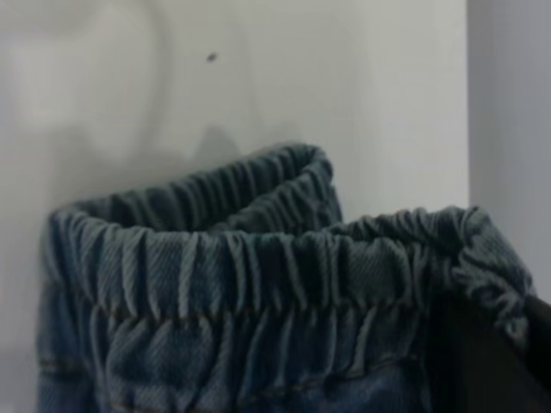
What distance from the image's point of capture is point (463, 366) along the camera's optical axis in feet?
0.309

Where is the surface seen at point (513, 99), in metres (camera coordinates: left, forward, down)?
(-0.191, 0.438, -0.094)

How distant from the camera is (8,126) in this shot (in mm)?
142

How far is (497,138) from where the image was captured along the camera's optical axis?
45.9cm

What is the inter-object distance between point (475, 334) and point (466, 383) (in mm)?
17

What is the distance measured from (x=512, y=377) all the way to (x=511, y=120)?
0.403m

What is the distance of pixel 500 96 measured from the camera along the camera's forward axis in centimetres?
44.0

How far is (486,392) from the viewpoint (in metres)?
0.086

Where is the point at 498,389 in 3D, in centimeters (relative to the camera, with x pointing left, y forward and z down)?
(-3.5, 8.7, 2.9)

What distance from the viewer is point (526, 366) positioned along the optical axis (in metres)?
0.096

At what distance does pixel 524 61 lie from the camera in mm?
421

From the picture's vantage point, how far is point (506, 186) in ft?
1.551
